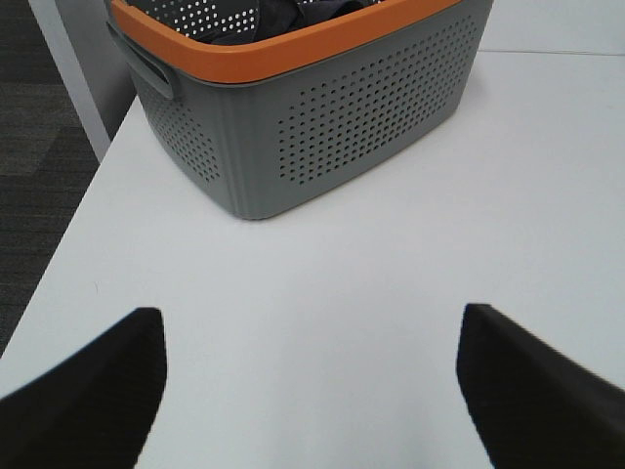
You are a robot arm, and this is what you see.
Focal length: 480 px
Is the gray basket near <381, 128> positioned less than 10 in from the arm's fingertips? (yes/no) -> No.
